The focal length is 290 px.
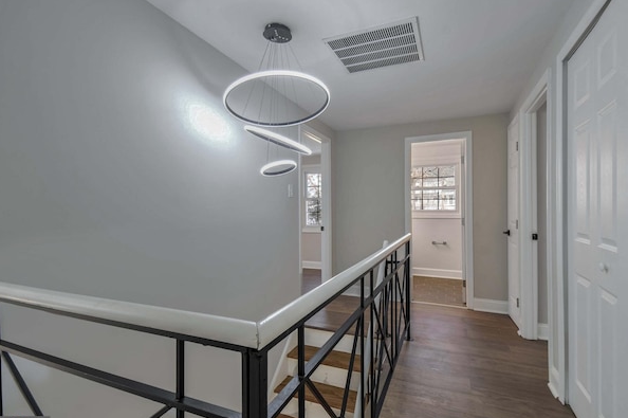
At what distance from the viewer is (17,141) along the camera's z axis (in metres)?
1.10

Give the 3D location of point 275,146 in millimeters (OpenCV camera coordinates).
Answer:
(-358, -571, 2711)

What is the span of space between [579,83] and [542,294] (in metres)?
1.89

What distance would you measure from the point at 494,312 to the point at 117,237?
3686 mm

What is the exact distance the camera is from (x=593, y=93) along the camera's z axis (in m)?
1.39

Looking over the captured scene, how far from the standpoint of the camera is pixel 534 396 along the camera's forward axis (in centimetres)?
181

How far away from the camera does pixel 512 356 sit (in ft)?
7.58

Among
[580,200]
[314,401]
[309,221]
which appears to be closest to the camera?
[580,200]

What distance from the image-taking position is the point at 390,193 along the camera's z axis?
3864 millimetres

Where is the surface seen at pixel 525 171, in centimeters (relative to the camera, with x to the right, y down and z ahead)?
(188, -33, 261)

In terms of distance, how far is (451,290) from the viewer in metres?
4.25

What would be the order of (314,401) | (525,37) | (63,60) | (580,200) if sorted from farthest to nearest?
(314,401)
(525,37)
(580,200)
(63,60)

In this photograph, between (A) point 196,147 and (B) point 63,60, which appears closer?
(B) point 63,60

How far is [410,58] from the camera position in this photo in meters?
2.17

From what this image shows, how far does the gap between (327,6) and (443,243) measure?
171 inches

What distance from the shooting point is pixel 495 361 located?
2228 millimetres

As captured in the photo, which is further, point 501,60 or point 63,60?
point 501,60

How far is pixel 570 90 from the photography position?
1674 mm

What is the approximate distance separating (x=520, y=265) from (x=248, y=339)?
2.99m

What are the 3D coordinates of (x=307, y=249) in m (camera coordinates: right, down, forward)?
(-0.15, 0.83, 6.01)

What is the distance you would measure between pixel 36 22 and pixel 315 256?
518cm

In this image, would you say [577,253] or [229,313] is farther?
[229,313]

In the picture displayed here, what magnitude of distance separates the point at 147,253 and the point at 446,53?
235 centimetres
